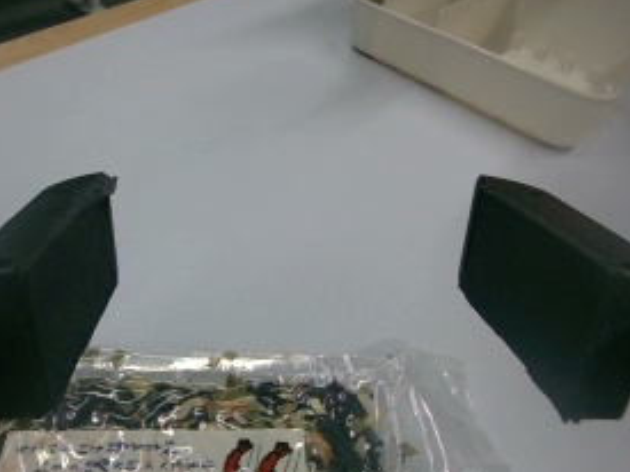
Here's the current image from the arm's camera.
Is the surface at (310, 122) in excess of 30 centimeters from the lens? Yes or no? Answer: yes
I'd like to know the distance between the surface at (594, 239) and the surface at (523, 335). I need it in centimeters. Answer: 2.1 centimeters
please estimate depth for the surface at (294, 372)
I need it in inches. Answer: 9.0 inches
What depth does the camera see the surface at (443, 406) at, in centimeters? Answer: 23.6 centimeters
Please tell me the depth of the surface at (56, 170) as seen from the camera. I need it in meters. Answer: 0.300 meters
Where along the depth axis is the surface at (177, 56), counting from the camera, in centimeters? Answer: 41.3 centimeters
